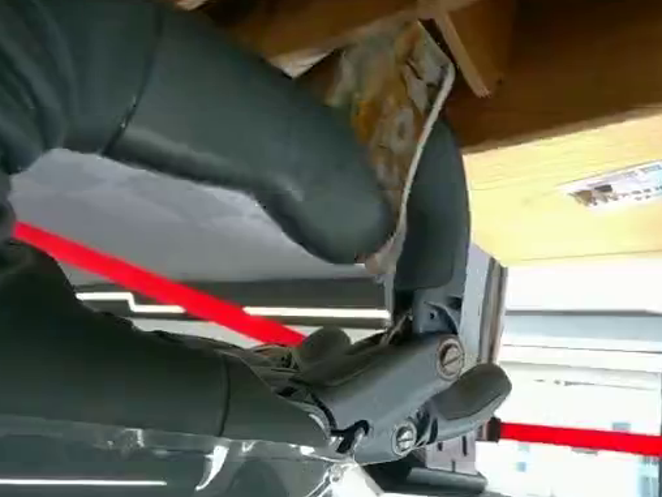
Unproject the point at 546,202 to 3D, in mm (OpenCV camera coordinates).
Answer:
(183, -39, 459)

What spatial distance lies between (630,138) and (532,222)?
0.160 m

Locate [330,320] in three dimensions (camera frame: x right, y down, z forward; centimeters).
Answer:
(0.6, 47.8, 381.5)

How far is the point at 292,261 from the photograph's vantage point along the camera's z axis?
3.701m

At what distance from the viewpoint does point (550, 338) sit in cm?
342.3

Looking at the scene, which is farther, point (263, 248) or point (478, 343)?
point (263, 248)

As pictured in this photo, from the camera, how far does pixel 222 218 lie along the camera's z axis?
3.197m

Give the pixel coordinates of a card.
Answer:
[391,115]

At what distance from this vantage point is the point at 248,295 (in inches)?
175.76

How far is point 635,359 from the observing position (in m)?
3.392

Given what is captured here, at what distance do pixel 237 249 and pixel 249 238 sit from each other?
1.090 ft

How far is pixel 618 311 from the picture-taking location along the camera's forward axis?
3.155 m

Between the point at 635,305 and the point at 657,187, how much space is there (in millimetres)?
2999

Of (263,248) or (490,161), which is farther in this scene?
(263,248)

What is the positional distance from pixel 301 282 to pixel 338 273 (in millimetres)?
452

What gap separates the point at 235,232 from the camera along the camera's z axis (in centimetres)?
342.0

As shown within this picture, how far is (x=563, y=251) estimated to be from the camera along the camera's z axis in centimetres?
54.4

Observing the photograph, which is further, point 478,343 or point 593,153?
point 478,343
